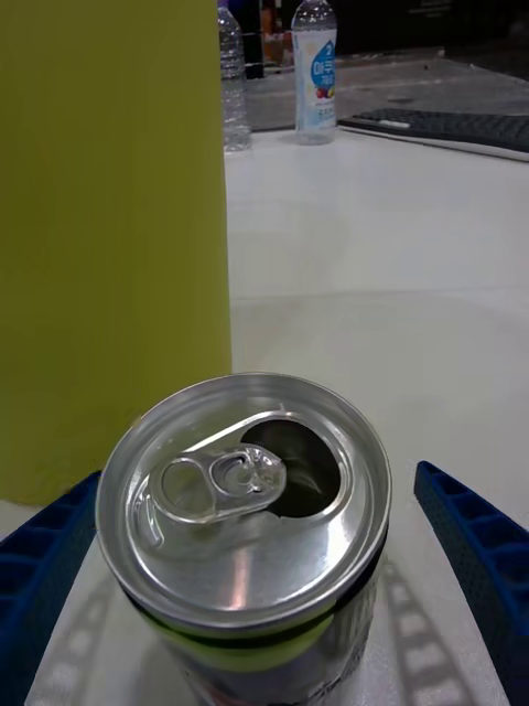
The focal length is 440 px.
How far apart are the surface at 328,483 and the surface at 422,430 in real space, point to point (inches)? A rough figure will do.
About 6 in
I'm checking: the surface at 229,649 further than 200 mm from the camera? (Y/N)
N
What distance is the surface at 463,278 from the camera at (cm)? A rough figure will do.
About 32 cm
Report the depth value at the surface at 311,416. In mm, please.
About 90 mm
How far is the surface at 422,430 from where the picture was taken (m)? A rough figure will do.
About 0.21 m
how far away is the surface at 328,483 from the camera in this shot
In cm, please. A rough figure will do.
About 8 cm
